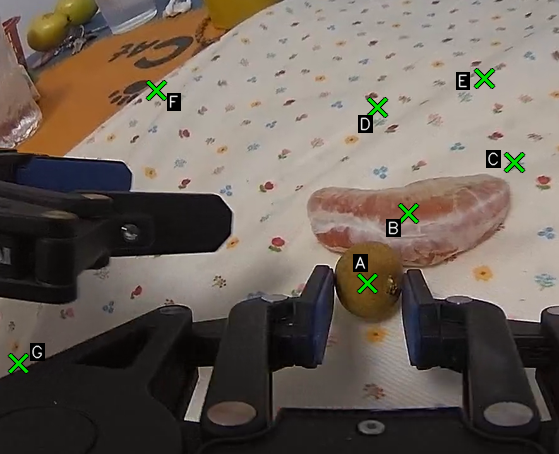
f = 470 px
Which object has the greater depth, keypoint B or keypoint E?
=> keypoint E
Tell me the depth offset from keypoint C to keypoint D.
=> approximately 6.3 centimetres
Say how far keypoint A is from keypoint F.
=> approximately 26.8 centimetres
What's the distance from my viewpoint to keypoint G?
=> approximately 21.7 centimetres
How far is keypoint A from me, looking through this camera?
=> approximately 16.4 centimetres
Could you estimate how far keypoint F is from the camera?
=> approximately 36.0 centimetres
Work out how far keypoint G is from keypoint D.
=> approximately 25.0 centimetres
